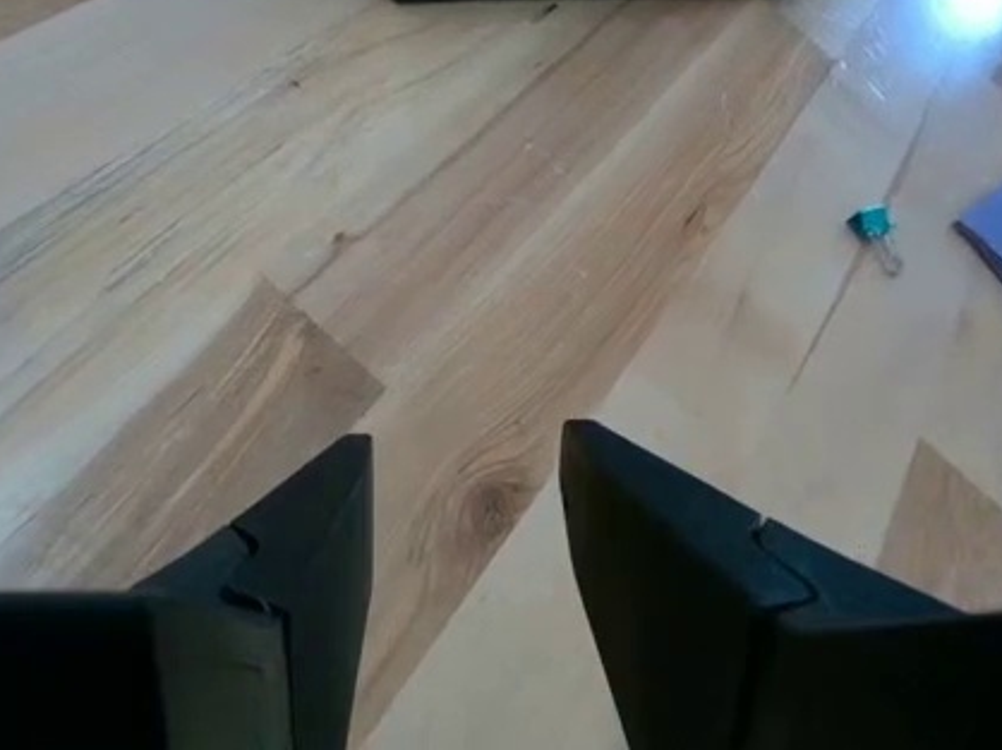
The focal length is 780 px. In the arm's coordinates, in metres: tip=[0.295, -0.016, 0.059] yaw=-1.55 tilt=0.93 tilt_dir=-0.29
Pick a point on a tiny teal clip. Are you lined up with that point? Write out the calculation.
Tiny teal clip: pixel (871, 231)
Going straight down, the gripper lands at: (334, 564)
Offset right in the picture ≈ 0.188 m
Offset up in the picture ≈ 0.126 m
Picture right, in the arm's axes = (cos(yaw), sin(yaw)) = (cos(-1.55), sin(-1.55)) = (0.021, -1.000)
Picture up, in the arm's axes = (-sin(yaw), cos(yaw)) = (1.000, 0.021)
Move = offset right × picture right + offset up × picture up = 0.188 × (0.021, -1.000) + 0.126 × (1.000, 0.021) = (0.130, -0.185) m
Target = tip + move = (0.295, -0.016) + (0.130, -0.185) = (0.425, -0.201) m
Length of the move = √(0.130² + (-0.185)²) = 0.226 m
Lined up (within 0.02 m)? 0.226 ≥ 0.02, so no
